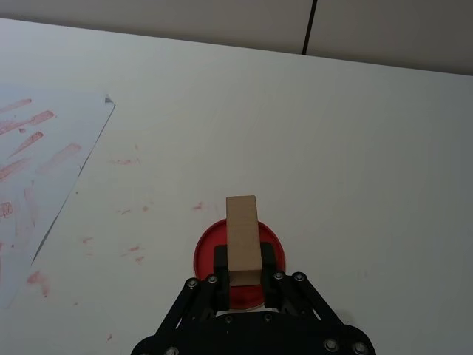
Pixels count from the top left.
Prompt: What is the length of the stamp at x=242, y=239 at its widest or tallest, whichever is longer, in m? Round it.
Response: 0.05 meters

